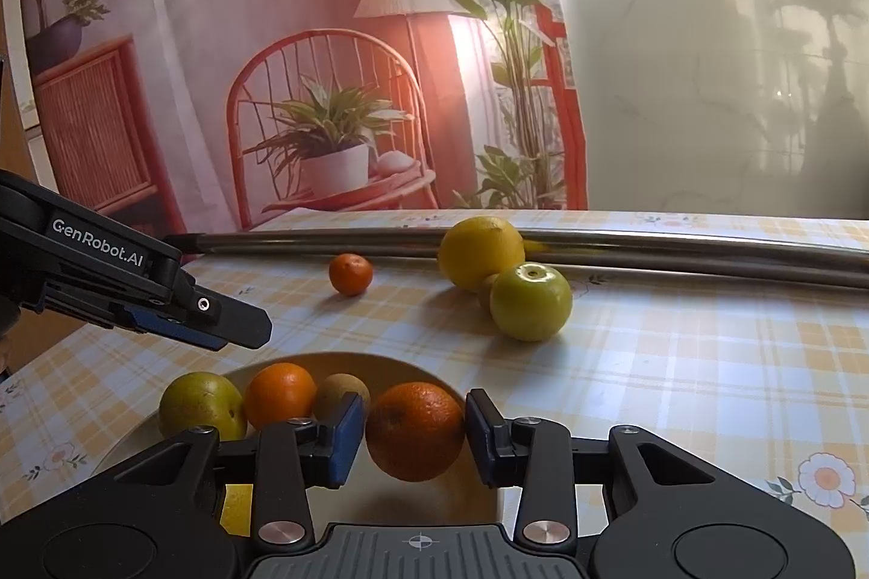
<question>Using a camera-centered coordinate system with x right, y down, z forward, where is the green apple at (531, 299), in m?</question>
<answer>[0.063, 0.002, 0.241]</answer>
